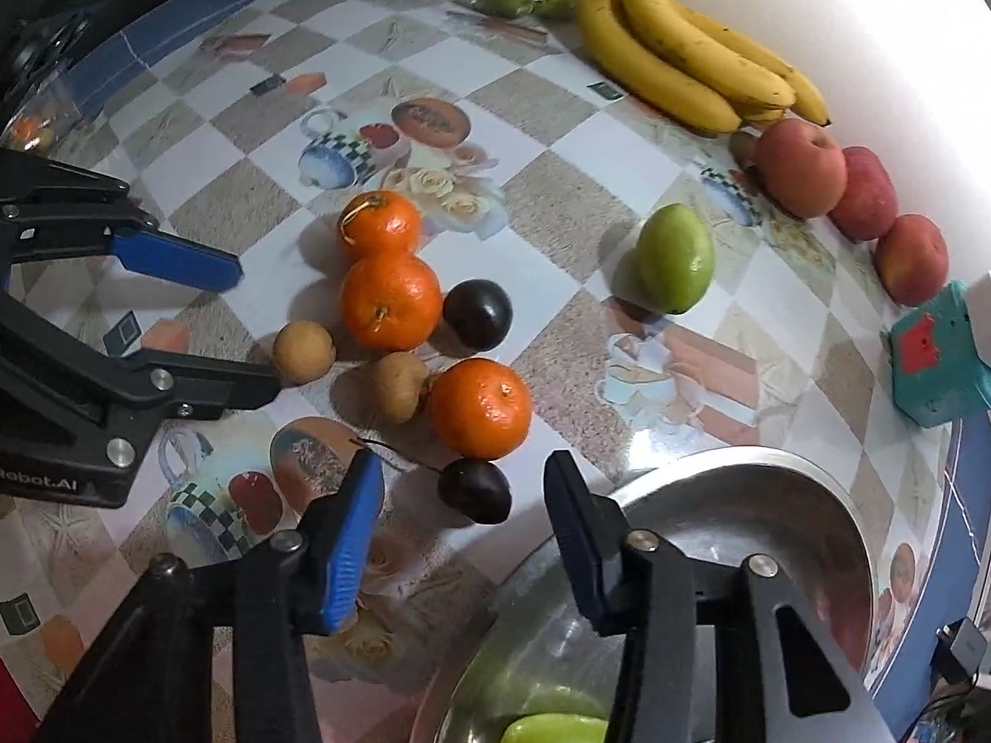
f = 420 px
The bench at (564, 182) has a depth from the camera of 21.3 cm.
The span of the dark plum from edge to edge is 2.7 cm.
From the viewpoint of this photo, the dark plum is 13.7 cm away.
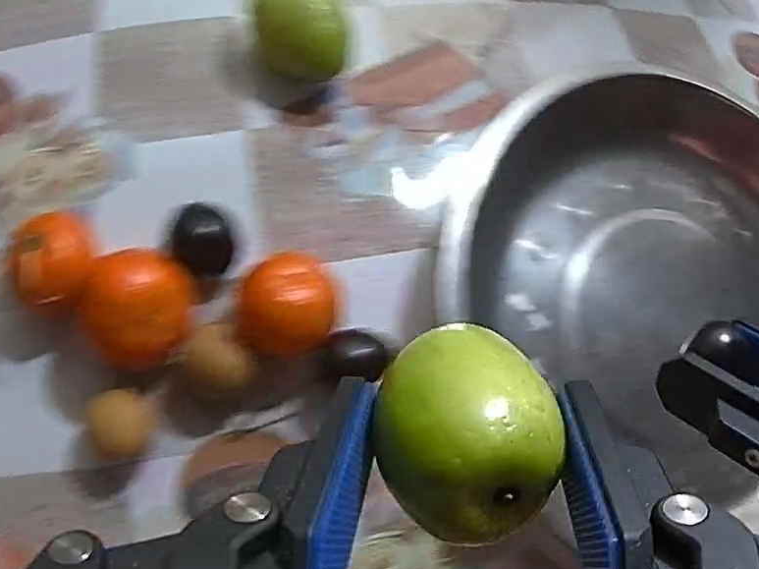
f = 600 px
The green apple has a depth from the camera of 9.7 cm.
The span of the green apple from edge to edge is 3.5 cm.
